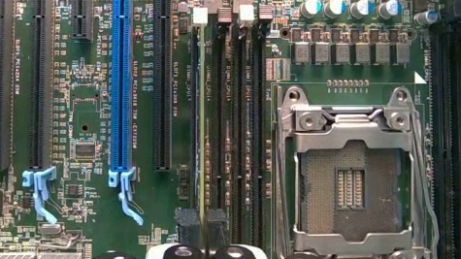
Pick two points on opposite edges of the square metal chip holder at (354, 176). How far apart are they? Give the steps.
Actual size ≈ 7.8 cm
Edges: (275, 186), (427, 189)
Size in the image = √((427 − 275)² + (189 − 186)²) = 152 px
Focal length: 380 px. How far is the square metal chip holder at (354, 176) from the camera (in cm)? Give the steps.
Depth = focal length × actual size / size in the image = 380 × 7.8 / 152 = 19.5 cm
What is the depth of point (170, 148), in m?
0.191
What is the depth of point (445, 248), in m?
0.192
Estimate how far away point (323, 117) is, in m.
0.192
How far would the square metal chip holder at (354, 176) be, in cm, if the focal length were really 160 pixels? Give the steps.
Depth = focal length × actual size / size in the image = 160 × 7.8 / 152 = 8.2 cm
